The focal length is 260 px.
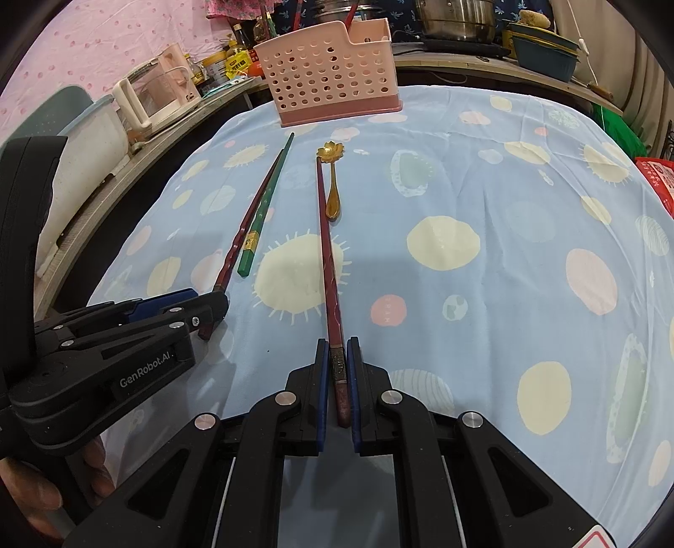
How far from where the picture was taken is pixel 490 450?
5.1 centimetres

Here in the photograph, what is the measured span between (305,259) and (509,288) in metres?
0.126

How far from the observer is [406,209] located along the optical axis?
0.571 feet

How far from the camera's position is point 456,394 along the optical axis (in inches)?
3.97

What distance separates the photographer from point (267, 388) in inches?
4.88

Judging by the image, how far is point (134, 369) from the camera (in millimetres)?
65

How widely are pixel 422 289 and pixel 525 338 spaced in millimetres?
62

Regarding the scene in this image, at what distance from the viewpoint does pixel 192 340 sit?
0.503 ft

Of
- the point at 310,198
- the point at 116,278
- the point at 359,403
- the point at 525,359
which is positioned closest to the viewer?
the point at 359,403

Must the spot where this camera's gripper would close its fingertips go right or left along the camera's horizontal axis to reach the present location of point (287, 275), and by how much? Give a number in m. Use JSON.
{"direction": "left", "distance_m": 0.034}

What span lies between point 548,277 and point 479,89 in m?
0.362

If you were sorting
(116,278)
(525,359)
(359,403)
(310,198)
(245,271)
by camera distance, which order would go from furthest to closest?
(116,278)
(310,198)
(245,271)
(525,359)
(359,403)

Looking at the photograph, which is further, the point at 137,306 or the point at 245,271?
the point at 245,271

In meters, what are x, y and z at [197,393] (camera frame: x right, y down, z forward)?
(-0.084, 0.066, 0.130)

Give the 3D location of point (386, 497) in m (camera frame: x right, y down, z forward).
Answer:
(0.020, 0.090, 0.082)

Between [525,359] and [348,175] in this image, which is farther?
[348,175]

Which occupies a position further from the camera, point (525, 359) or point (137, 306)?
point (137, 306)

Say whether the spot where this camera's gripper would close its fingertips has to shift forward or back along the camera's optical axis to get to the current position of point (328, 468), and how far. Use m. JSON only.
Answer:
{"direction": "back", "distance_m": 0.034}

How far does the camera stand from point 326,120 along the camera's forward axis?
31.9 cm

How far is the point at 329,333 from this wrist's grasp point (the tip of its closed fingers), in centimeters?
1.3

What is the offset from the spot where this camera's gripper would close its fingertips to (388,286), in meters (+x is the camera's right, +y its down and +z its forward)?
(0.026, -0.035, 0.014)

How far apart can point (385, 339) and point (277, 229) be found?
0.394ft

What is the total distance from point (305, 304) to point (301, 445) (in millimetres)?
93

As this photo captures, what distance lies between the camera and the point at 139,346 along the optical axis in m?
0.069

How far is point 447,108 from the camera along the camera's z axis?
264 mm

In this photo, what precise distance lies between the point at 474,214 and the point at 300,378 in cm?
14.9

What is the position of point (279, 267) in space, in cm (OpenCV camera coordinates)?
(-4.0, -1.1, 17.1)
